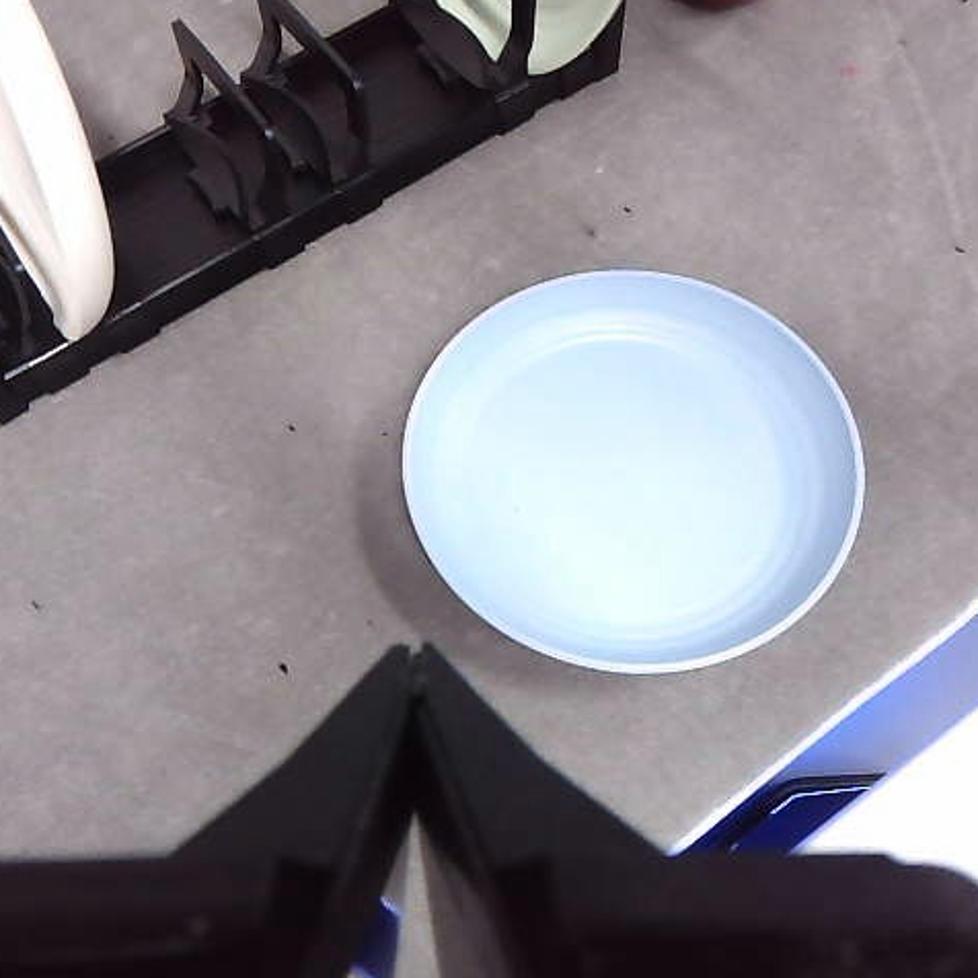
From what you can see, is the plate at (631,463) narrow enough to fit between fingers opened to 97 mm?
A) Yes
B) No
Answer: B)
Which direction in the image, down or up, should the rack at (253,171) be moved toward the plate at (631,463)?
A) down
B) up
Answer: A)
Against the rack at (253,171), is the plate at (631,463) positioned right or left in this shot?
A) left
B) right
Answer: B)
